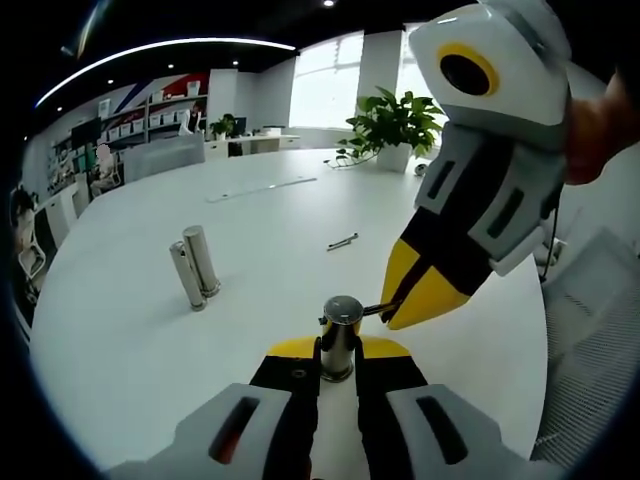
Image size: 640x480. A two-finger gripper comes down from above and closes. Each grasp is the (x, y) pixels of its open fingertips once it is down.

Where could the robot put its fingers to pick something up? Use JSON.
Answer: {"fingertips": [[167, 264], [229, 267]]}

